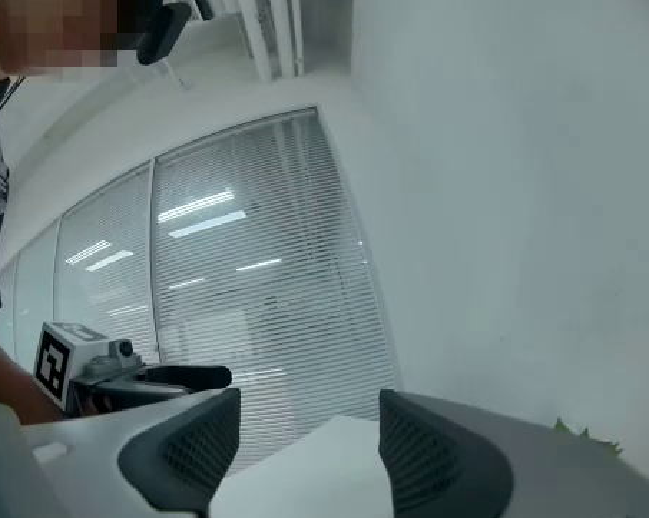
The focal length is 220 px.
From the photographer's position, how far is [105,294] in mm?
931

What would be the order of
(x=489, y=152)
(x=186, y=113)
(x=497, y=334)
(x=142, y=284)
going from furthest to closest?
(x=186, y=113) → (x=142, y=284) → (x=497, y=334) → (x=489, y=152)

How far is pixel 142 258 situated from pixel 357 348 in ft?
4.07

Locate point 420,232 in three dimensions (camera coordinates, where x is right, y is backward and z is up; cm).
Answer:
(45.1, -98.8, 12.9)

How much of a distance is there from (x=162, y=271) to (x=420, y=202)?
1.35m

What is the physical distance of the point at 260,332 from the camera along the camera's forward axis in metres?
0.91

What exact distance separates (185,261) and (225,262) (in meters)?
0.23

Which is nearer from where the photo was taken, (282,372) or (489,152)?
(489,152)

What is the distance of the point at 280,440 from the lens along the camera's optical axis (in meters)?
0.77

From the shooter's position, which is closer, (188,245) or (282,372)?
(282,372)

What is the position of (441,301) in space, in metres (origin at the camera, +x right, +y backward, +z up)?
(0.534, -0.913, -0.182)

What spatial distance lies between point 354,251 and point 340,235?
0.331 ft

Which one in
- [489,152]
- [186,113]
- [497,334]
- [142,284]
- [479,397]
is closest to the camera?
[489,152]

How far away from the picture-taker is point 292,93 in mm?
1254

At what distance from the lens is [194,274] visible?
0.97m

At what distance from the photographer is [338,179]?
110.0cm

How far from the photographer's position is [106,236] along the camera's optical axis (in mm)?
1020

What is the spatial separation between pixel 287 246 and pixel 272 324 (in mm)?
364

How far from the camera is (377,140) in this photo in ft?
3.74

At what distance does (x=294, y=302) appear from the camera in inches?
37.06

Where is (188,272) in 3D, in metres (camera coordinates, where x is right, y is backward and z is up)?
(-0.684, -0.969, -0.059)

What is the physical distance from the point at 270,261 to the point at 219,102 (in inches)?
48.81

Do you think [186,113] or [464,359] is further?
[186,113]
